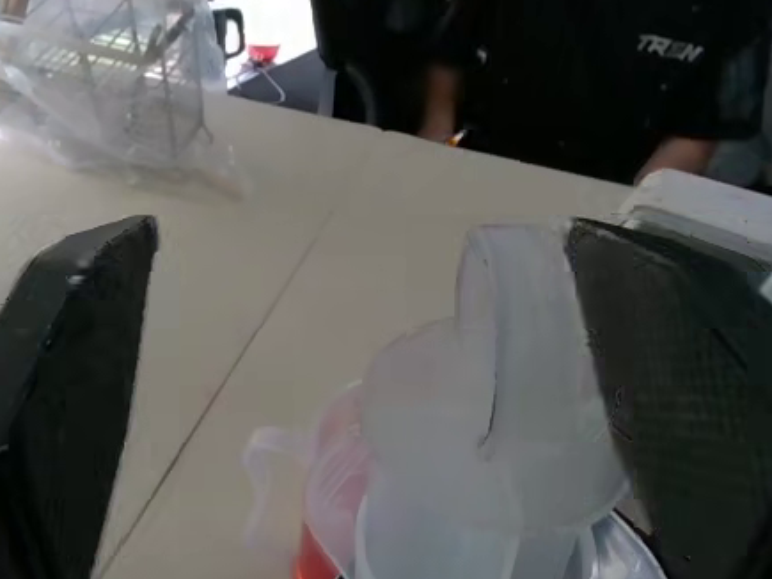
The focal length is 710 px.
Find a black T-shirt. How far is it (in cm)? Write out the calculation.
Position in the image: (614, 29)
Endpoints: (450, 12), (767, 53)
Size in pixels = sqrt((767 - 450)^2 + (53 - 12)^2) = 320 px
True size: about 40.1 cm
Depth = focal length * true size / size in pixels = 710 * 40.1 / 320 = 89.0 cm
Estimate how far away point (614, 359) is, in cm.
9.0
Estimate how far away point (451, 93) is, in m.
1.008
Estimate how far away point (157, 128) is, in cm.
56.3
